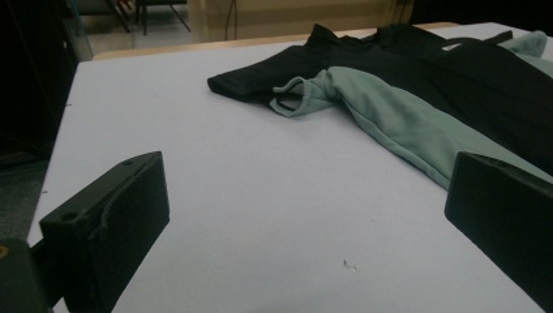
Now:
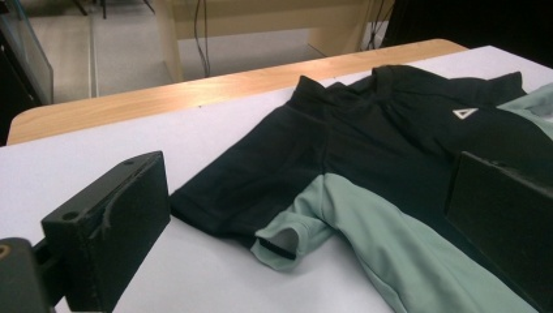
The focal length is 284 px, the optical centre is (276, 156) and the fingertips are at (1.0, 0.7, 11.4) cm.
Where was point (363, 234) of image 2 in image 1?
[351, 87]
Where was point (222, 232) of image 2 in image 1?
[248, 93]
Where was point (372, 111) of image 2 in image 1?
[372, 46]
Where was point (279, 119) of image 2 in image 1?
[295, 51]
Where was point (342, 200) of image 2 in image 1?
[338, 74]
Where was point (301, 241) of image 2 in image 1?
[306, 88]
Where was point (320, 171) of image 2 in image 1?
[324, 68]
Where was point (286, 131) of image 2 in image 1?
[300, 55]
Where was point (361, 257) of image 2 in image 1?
[350, 103]
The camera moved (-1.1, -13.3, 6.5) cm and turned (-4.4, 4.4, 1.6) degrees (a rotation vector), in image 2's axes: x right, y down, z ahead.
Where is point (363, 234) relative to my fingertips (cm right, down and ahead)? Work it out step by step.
In image 1: (351, 87)
Lens distortion: small
Corrected for the turn = (351, 87) rotated by (4.4, -4.4, -1.6) degrees = (327, 63)
Disparity in y = 63 - 234 = -171 px
Pixels from centre = 63 - 156 = -93 px
Depth = (focal length · move down - pixels from centre · move ahead) / disparity = (284 · (-13.3) - (-93) · 6.5) / (-171) = (-3777.2 - (-604.5)) / (-171) = -3172.7 / (-171) = 18.6 cm
Right of the camera = (x - centre x) · depth / focal length = (363 - 276) · 18.6 / 284 = 5.7 cm
Down from the camera = (y - centre y) · depth / focal length = (234 - 156) · 18.6 / 284 = 5.1 cm
Offset = (right, down, depth) - fingertips = (5.7, 5.1, 18.6) - (1.0, 0.7, 11.4) = (4.7, 4.4, 7.2) cm
Would closing now pinch that exact spot? no
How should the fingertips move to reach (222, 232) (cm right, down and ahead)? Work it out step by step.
In image 1: (248, 93)
Lens distortion: small
Corrected for the turn = (248, 93) rotated by (4.4, -4.4, -1.6) degrees = (223, 70)
Disparity in y = 70 - 232 = -162 px
Pixels from centre = 70 - 156 = -86 px
Depth = (focal length · move down - pixels from centre · move ahead) / disparity = (284 · (-13.3) - (-86) · 6.5) / (-162) = (-3777.2 - (-559)) / (-162) = -3218.2 / (-162) = 19.9 cm
Right of the camera = (x - centre x) · depth / focal length = (222 - 276) · 19.9 / 284 = -3.8 cm
Down from the camera = (y - centre y) · depth / focal length = (232 - 156) · 19.9 / 284 = 5.3 cm
Offset = (right, down, depth) - fingertips = (-3.8, 5.3, 19.9) - (1.0, 0.7, 11.4) = (-4.8, 4.6, 8.5) cm
Would closing now pinch that exact spot? no
